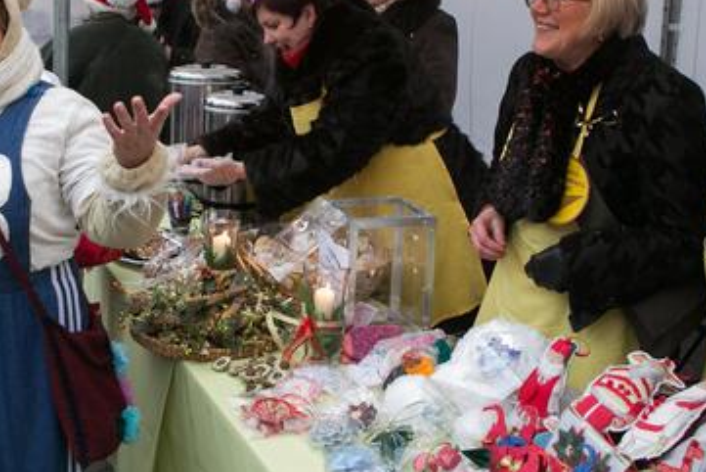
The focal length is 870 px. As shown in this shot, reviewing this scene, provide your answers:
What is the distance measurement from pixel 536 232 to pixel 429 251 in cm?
34

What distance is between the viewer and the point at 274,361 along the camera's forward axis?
2.22m

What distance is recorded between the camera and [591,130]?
207 cm

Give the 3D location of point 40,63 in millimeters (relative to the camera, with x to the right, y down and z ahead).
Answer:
(-746, -409, 1975)

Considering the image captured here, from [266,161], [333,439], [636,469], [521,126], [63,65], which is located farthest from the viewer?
[63,65]

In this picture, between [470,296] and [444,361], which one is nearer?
[444,361]

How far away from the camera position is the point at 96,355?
2.02 m

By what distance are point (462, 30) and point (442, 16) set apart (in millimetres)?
3161

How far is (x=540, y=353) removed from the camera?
1884mm

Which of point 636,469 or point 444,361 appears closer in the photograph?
point 636,469

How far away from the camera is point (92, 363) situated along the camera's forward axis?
2006mm

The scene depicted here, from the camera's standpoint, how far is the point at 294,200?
8.82ft

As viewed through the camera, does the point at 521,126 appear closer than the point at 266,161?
Yes

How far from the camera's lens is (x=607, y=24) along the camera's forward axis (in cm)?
207

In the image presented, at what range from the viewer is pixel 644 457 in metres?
1.52

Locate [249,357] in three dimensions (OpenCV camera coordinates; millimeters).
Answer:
(-270, 311, 2258)

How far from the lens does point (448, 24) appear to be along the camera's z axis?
4.45 metres

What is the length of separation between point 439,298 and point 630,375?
1362mm

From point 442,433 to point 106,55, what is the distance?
11.4ft

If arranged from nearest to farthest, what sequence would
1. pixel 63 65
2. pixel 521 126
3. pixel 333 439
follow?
1. pixel 333 439
2. pixel 521 126
3. pixel 63 65

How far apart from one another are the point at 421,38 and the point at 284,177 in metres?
1.97

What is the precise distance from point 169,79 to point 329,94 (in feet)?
8.75

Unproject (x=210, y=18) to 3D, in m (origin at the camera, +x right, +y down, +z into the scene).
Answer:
(-1.10, -1.68, 6.54)
